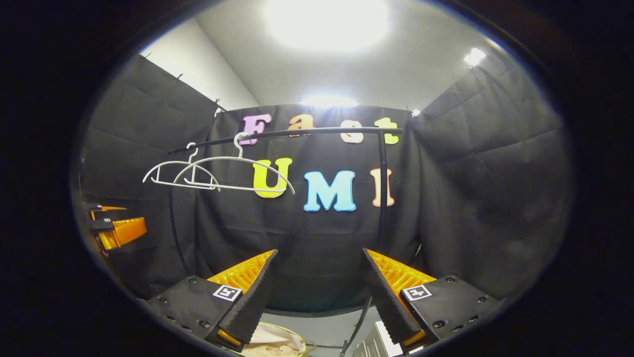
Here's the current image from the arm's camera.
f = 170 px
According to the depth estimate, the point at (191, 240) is 832 millimeters from the camera.
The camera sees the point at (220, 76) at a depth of 1631 millimeters.
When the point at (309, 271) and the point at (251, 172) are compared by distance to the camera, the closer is the point at (309, 271).
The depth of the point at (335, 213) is 953 millimeters.
